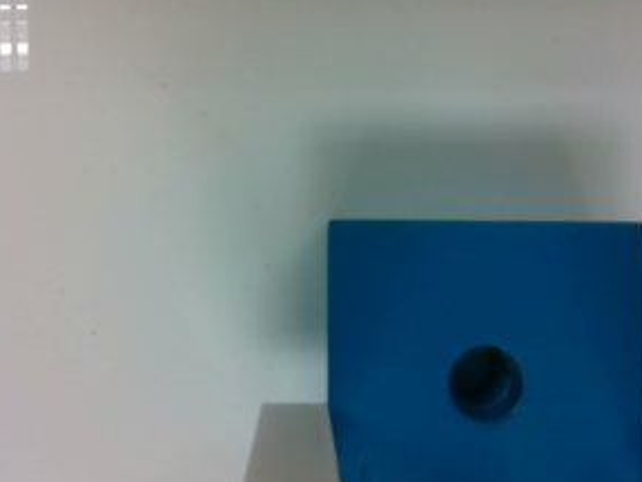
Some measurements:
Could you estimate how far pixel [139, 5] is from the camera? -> approx. 27.2 centimetres
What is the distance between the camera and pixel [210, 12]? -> approx. 27.2 centimetres
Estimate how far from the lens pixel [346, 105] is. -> approx. 27.4 centimetres
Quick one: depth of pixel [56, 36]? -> approx. 27.3 centimetres
